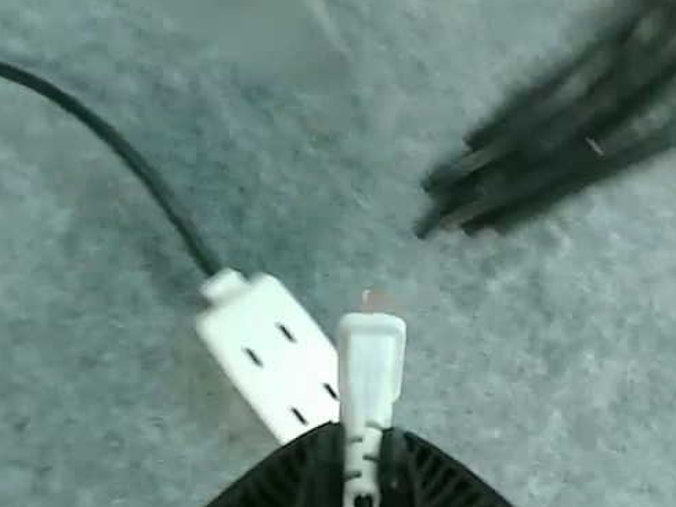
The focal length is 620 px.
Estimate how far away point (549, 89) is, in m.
0.220
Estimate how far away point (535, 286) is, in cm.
21.6
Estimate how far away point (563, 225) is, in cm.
21.8
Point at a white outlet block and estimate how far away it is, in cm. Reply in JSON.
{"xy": [277, 355], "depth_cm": 18.2}
